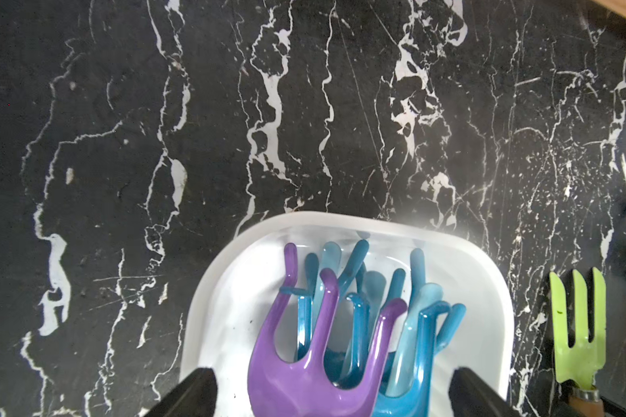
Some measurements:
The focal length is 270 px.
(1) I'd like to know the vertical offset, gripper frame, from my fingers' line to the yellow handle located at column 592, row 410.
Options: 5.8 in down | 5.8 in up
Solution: 5.8 in down
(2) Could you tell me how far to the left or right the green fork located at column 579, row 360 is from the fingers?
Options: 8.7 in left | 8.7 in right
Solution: 8.7 in right
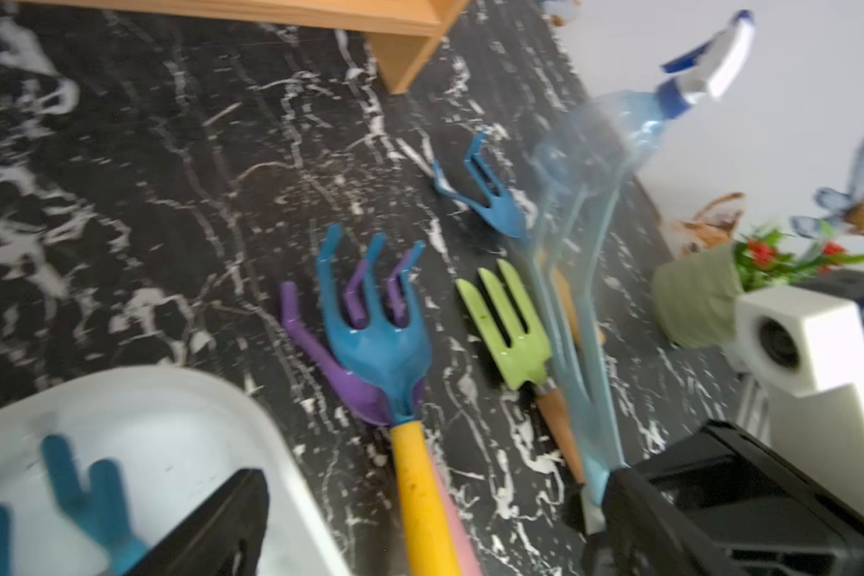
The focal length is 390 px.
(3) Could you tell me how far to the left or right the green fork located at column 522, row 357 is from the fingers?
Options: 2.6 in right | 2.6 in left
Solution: 2.6 in right
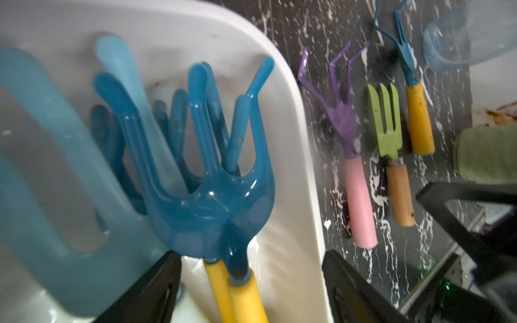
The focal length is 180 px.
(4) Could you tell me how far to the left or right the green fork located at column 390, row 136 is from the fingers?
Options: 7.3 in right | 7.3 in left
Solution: 7.3 in right
